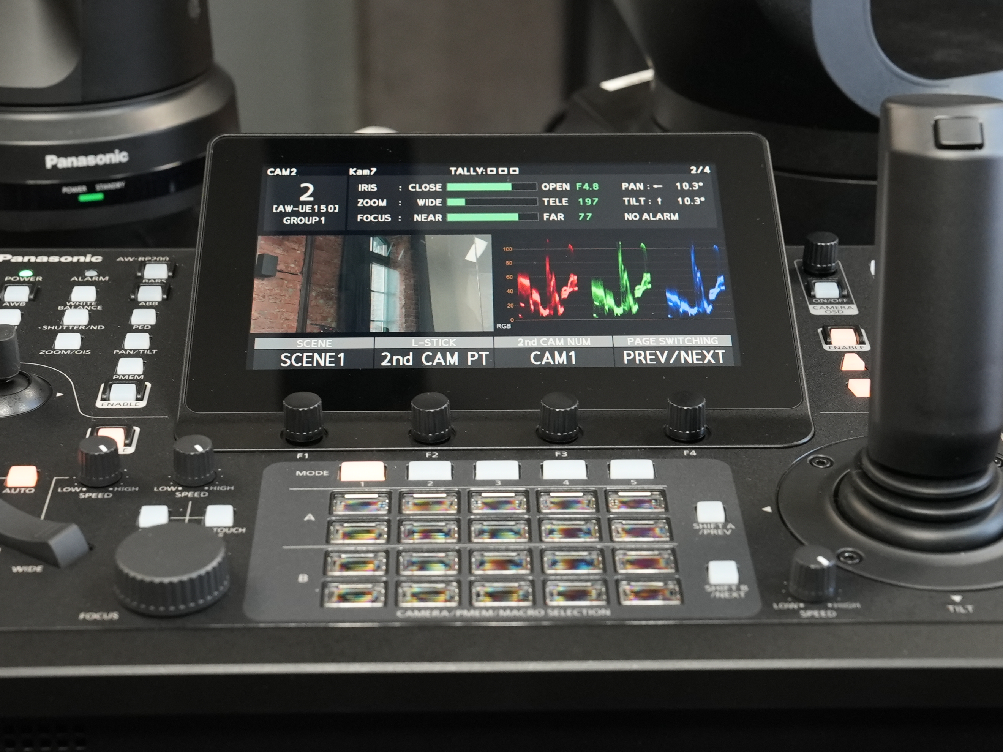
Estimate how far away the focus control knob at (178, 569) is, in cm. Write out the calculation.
Opposite edges: (114, 568), (229, 568)
True size ≈ 3.1 cm
Size in pixels = 229 - 114 = 115 px
Focal length ≈ 2190 px
Depth = focal length · true size / size in pixels = 2190 · 3.1 / 115 = 59.0 cm
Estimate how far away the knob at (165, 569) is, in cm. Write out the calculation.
Opposite edges: (114, 569), (229, 569)
True size ≈ 3.0 cm
Size in pixels = 229 - 114 = 115 px
Depth = focal length · true size / size in pixels = 2190 · 3.0 / 115 = 57.1 cm
